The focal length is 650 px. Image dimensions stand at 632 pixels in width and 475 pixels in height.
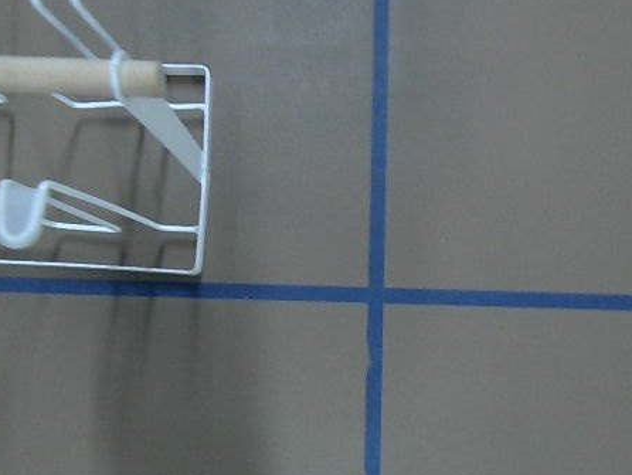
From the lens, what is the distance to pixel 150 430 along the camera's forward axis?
40.1 cm

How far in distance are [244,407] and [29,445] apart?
13.5 cm

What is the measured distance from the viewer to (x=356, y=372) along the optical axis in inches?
15.94

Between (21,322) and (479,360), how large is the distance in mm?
287

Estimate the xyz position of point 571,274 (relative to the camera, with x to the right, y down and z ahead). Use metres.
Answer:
(0.160, 0.023, 0.413)

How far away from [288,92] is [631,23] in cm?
22.7

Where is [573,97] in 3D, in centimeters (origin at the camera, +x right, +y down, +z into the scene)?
(16.5, -9.0, 42.6)

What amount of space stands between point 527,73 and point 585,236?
0.111m

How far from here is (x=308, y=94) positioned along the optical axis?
0.427m

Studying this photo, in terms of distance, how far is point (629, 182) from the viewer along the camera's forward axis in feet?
1.377

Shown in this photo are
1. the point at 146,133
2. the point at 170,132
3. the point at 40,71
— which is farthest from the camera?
the point at 146,133

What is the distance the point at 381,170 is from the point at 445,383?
139 millimetres

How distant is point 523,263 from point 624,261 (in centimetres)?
6.3

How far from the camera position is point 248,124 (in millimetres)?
424

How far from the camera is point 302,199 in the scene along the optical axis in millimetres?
419

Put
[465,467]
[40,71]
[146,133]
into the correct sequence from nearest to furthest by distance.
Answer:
[40,71], [465,467], [146,133]

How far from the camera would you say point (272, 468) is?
39.8 cm

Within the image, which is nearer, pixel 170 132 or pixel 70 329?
pixel 170 132

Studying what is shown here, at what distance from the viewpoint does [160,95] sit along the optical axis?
0.254 metres

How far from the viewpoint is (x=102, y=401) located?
40.3 centimetres

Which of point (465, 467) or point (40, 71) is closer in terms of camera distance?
point (40, 71)

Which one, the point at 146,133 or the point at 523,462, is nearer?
the point at 523,462

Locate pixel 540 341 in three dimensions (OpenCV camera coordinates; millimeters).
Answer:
(139, 64, 407)
